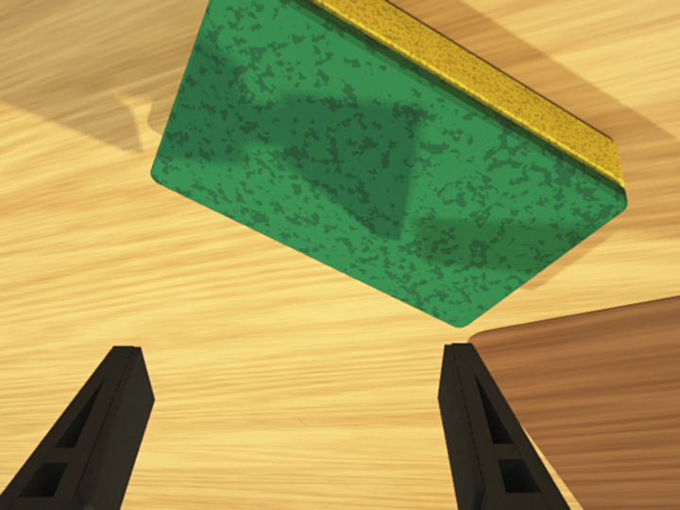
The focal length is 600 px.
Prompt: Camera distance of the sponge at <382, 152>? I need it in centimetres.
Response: 15.3

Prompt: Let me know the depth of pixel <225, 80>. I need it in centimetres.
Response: 14.6

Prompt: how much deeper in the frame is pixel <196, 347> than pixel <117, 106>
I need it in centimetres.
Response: 10.5

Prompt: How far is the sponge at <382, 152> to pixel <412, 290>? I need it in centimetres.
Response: 5.5

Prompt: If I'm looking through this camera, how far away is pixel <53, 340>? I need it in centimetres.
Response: 32.1

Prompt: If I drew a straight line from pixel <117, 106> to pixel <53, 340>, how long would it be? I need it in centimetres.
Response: 18.0

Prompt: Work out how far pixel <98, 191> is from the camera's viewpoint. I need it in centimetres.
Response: 22.4

